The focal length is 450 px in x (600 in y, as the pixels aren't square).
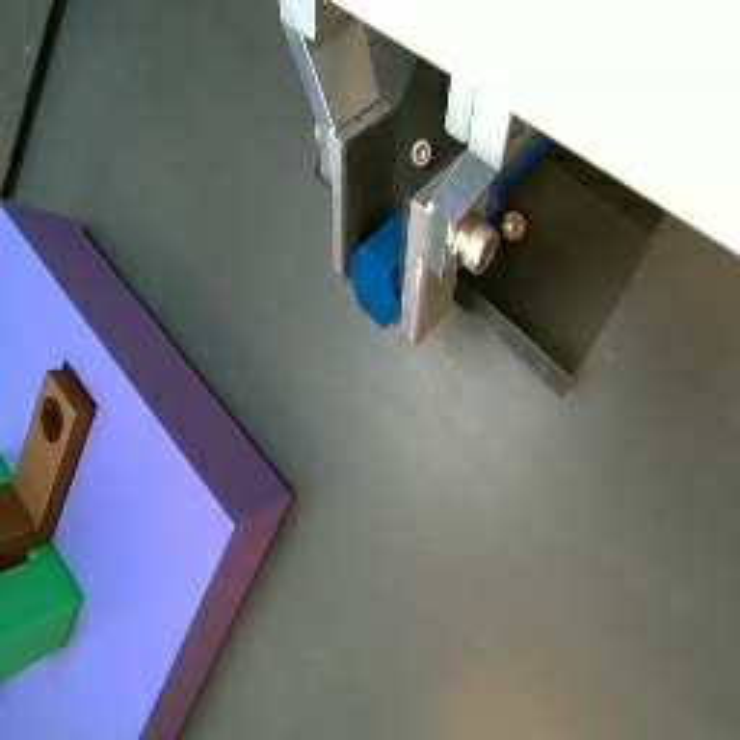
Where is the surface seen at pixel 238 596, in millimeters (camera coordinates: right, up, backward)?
(-71, -97, -261)

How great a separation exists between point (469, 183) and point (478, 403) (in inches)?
4.73

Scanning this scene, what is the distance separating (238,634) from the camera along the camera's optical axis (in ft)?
0.908

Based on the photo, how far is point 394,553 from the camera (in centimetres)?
23.5

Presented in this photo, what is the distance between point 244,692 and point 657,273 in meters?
0.279

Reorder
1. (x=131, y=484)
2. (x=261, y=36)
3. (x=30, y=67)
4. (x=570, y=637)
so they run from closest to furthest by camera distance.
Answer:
(x=570, y=637), (x=131, y=484), (x=261, y=36), (x=30, y=67)

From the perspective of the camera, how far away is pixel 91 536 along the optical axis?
250 millimetres

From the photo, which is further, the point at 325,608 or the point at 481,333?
the point at 325,608

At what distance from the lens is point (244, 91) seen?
10.50 inches

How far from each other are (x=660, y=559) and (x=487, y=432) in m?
0.080

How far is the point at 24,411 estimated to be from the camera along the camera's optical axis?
27.2 cm

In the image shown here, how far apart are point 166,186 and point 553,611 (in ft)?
0.949

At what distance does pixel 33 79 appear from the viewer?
338 mm

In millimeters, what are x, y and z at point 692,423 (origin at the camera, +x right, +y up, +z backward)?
(134, -15, -181)

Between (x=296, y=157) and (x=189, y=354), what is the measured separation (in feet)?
0.377

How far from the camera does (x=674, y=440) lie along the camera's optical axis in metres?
0.184

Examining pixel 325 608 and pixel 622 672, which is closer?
pixel 622 672

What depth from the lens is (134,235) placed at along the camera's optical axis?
306 mm

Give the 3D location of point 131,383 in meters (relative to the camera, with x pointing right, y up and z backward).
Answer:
(-0.120, -0.004, -0.235)

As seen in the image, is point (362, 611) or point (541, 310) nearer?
point (541, 310)

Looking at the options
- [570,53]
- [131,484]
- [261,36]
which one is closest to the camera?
[570,53]

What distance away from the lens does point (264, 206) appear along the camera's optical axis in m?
0.263

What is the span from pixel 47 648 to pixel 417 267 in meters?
0.268
